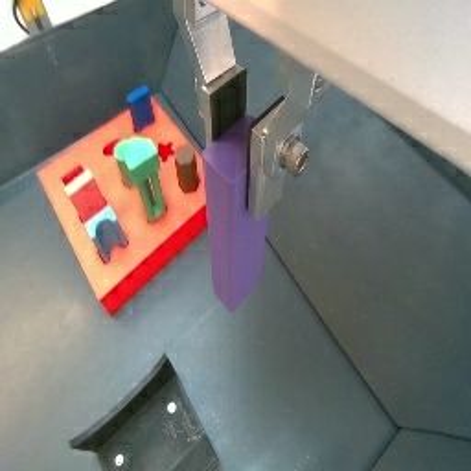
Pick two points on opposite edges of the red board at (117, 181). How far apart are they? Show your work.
Real span ~ 23.3 cm
Opposite edges: (88, 137), (169, 259)
Span in pixels = sqrt((169 - 88)**2 + (259 - 137)**2) = 146 px
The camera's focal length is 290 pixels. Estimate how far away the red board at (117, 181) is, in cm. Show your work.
Depth = focal length * real span / span in pixels = 290 * 23.3 / 146 = 46.3 cm
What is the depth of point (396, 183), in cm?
36.2
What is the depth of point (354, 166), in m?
0.393
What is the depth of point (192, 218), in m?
0.453
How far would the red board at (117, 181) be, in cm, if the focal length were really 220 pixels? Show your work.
Depth = focal length * real span / span in pixels = 220 * 23.3 / 146 = 35.1 cm
